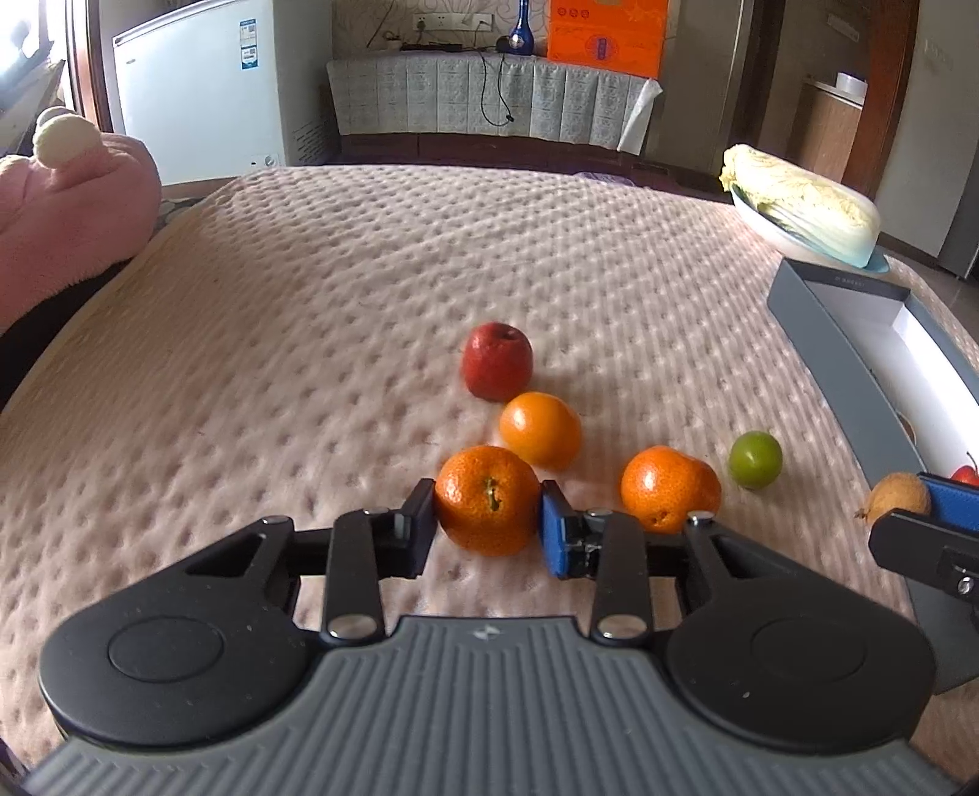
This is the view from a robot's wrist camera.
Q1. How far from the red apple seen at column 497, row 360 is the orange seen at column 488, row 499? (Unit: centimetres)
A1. Measured in 3D, the distance from the orange seen at column 488, row 499 to the red apple seen at column 497, row 360 is 8 cm.

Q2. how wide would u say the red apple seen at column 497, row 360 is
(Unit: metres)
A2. The breadth of the red apple seen at column 497, row 360 is about 0.03 m.

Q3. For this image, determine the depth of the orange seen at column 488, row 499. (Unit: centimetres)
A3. Along the camera's viewing axis, the orange seen at column 488, row 499 is 13 cm out.

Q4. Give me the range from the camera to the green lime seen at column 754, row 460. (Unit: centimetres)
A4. The green lime seen at column 754, row 460 sits 17 cm from the camera.

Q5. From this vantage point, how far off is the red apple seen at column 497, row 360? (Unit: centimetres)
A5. The red apple seen at column 497, row 360 lies at roughly 20 cm from the camera.

